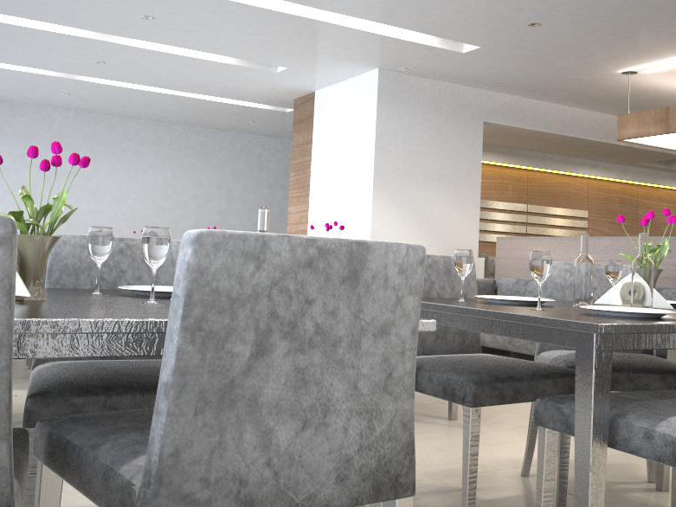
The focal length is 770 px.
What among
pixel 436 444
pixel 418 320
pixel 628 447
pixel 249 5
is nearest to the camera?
pixel 418 320

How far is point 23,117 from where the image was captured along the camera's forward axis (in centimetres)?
976

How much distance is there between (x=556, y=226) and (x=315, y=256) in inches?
363

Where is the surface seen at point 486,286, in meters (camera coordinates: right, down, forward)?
(1.28, 0.28, 6.54)

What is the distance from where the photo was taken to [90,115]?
10.1 meters

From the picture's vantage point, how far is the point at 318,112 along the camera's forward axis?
7.97m

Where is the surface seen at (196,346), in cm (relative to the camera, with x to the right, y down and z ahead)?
(-17, 11, 95)

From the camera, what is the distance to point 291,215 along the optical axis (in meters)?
8.46

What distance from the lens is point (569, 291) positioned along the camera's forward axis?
105 inches

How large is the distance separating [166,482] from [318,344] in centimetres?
26

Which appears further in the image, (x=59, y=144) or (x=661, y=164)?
(x=661, y=164)

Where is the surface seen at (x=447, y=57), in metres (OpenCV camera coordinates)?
(0.93, -1.68, 6.45)

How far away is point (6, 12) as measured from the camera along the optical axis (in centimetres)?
591

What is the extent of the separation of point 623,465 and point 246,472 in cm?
231

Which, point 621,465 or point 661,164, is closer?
point 621,465

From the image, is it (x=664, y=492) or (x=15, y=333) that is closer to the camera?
(x=15, y=333)

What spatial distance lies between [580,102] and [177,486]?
25.2 ft

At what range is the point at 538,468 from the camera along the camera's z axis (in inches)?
67.6

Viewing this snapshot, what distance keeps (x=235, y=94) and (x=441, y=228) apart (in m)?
2.87

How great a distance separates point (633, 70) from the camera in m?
6.51

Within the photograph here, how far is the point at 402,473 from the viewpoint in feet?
3.77

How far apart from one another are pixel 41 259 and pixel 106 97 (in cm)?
824

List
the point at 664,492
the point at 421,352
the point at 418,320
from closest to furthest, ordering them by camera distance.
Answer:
the point at 418,320 → the point at 421,352 → the point at 664,492
